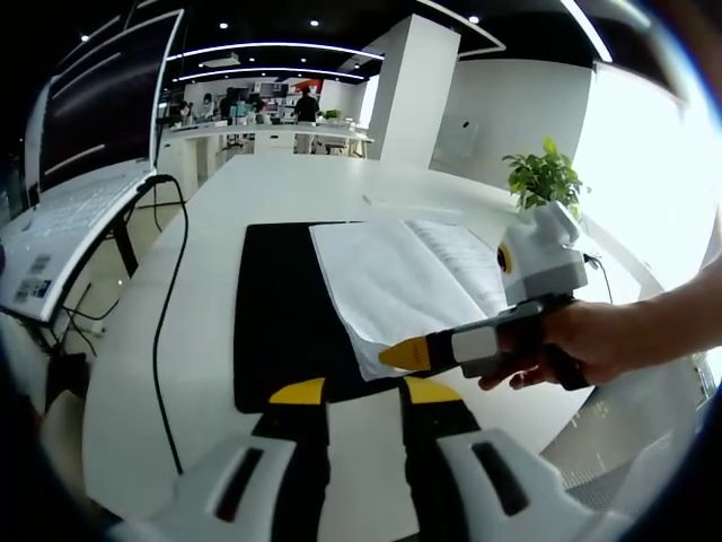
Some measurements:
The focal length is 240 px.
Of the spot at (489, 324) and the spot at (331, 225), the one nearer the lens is the spot at (489, 324).
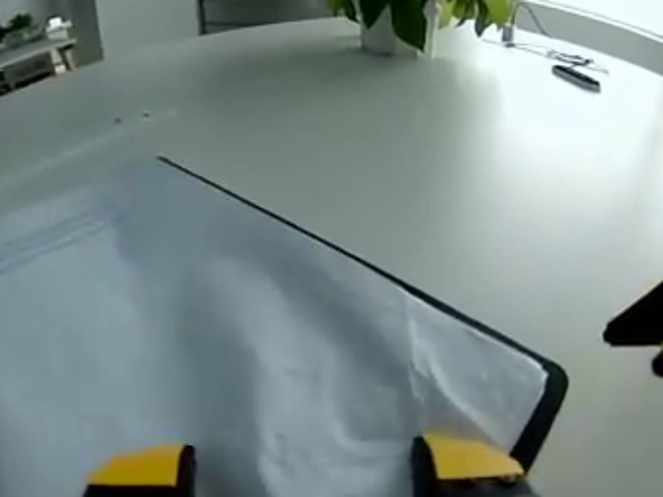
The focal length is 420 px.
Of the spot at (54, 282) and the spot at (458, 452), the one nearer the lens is the spot at (458, 452).
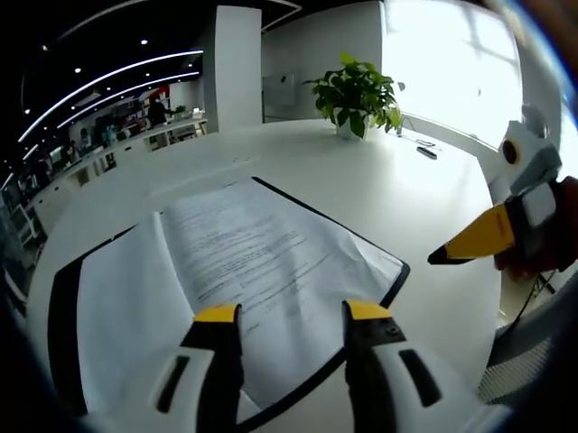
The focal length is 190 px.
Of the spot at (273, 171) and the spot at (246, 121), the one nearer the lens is the spot at (273, 171).
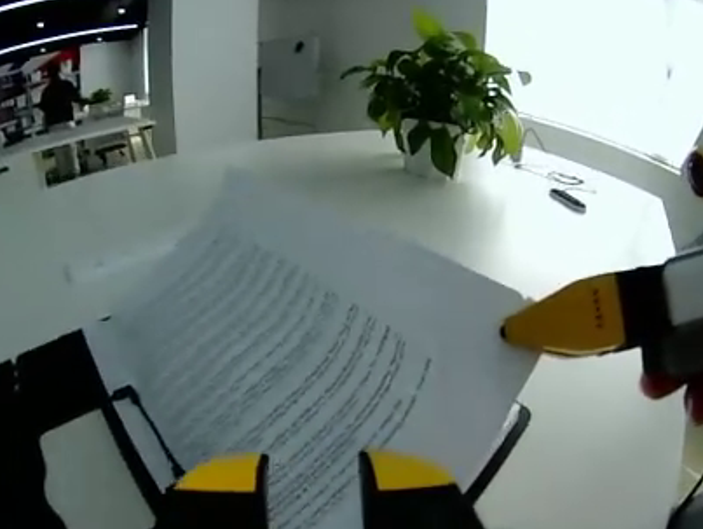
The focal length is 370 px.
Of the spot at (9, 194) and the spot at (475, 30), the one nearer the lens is the spot at (9, 194).
